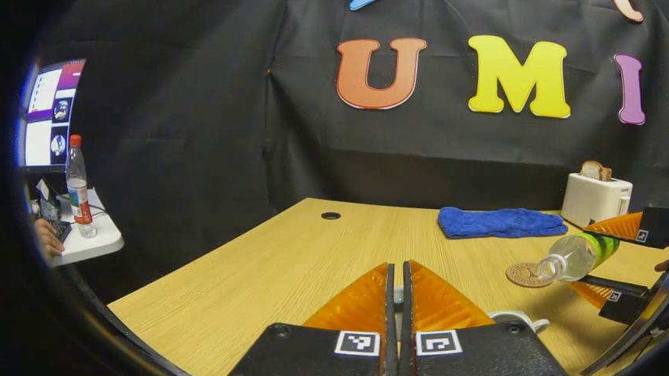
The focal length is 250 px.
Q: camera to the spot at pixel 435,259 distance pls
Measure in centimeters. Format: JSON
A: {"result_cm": 42.3}
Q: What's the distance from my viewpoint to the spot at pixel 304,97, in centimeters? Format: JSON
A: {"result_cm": 82.8}
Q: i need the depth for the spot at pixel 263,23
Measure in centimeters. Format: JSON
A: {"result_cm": 75.3}
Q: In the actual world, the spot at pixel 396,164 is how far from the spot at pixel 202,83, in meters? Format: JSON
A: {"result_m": 0.698}
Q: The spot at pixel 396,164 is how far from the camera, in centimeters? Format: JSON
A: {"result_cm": 73.6}
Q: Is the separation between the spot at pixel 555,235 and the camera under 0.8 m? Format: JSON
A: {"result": true}
